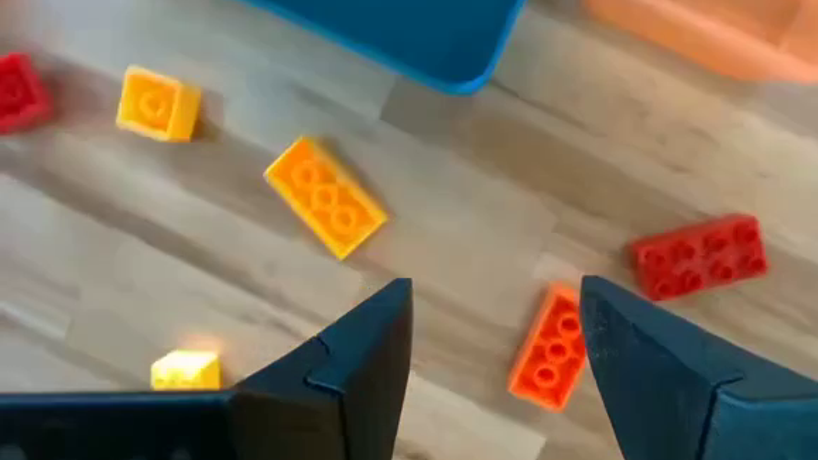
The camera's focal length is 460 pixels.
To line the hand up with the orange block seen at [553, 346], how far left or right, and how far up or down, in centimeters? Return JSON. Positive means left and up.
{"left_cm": -4.3, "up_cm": -10.1}
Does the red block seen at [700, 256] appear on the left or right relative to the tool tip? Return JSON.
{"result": "right"}
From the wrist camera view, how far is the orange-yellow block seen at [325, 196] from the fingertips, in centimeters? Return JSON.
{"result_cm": 17.0}
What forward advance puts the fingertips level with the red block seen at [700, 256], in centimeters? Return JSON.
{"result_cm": 12.6}
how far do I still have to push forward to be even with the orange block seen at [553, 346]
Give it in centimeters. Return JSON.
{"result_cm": 11.8}
